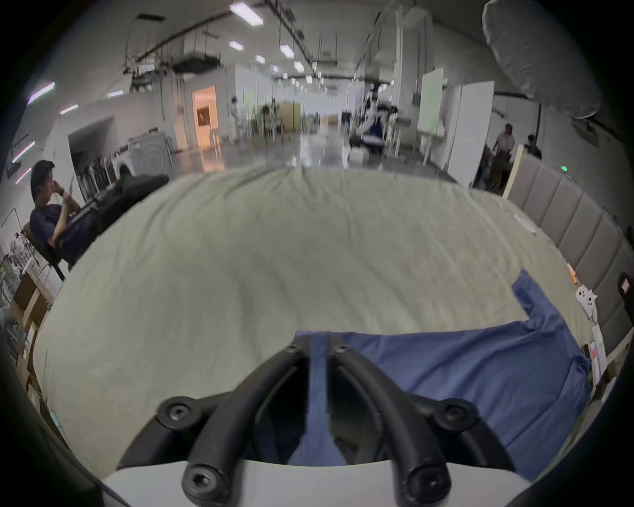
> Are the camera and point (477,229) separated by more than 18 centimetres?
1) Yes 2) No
1
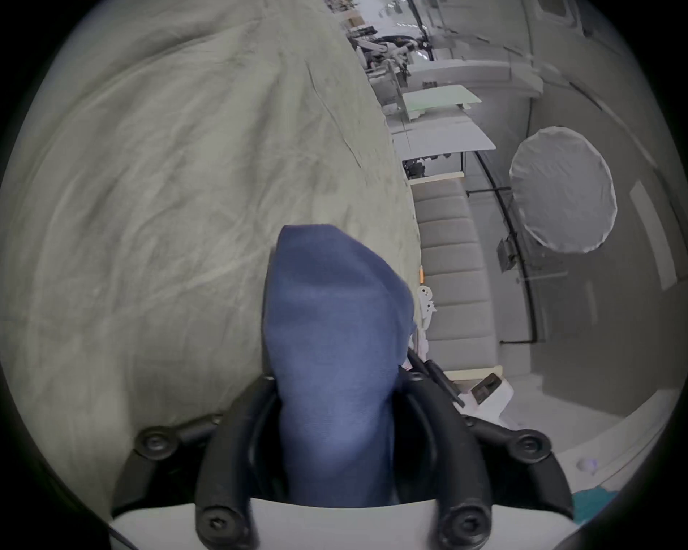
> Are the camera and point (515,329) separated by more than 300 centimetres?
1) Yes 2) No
1
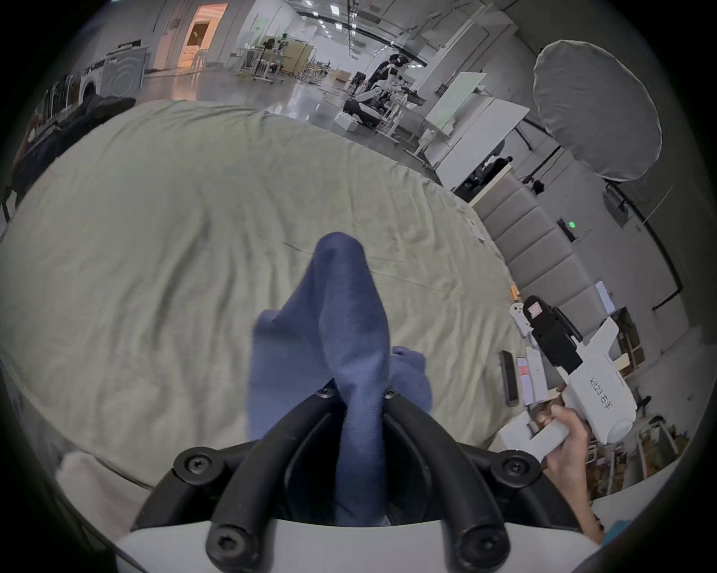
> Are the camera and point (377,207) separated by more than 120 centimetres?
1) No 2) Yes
1
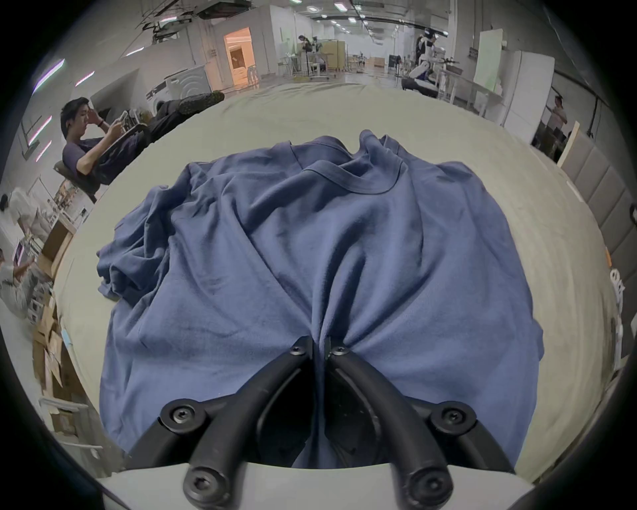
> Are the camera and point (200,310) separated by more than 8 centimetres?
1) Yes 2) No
1
